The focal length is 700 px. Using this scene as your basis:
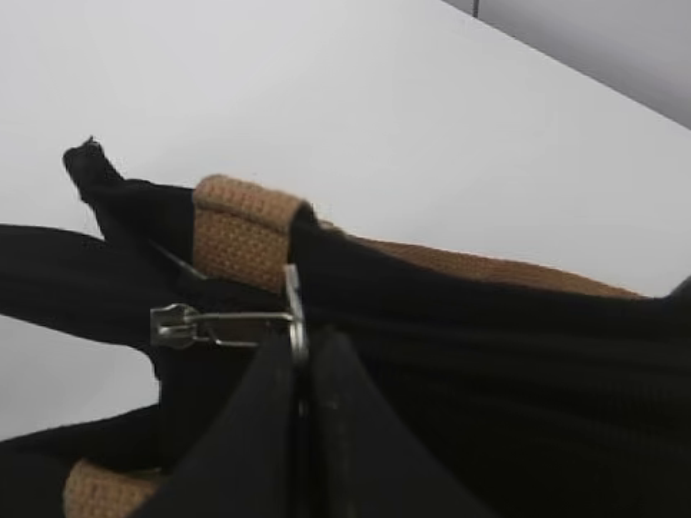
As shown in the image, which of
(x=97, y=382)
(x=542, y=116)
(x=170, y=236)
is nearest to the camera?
(x=170, y=236)

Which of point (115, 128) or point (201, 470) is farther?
point (115, 128)

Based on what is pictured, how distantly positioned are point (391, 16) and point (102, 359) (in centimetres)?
27.7

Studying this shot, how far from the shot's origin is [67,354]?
354 mm

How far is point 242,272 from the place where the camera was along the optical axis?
18.8 cm

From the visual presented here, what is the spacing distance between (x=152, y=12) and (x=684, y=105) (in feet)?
1.126

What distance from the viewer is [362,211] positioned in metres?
0.378

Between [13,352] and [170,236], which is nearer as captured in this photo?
[170,236]

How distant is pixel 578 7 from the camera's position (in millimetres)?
405

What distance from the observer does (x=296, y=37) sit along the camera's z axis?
1.492ft

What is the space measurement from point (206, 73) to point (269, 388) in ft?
1.262

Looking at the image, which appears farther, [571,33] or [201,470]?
[571,33]

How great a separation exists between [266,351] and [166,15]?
42.9 cm

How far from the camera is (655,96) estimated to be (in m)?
0.405

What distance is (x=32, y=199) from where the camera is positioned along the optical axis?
41.0cm

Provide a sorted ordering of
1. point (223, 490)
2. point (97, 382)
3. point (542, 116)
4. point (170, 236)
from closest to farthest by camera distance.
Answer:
1. point (223, 490)
2. point (170, 236)
3. point (97, 382)
4. point (542, 116)

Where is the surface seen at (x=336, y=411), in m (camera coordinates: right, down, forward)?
(-0.001, 0.020, 0.092)

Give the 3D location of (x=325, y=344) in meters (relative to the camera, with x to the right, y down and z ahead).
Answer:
(-0.003, 0.014, 0.112)

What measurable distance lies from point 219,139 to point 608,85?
234mm

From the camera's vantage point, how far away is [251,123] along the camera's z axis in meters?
0.421

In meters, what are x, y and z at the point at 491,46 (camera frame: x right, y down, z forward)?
(0.088, -0.129, 0.430)

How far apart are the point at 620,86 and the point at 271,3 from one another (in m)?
0.230

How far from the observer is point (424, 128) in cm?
40.4
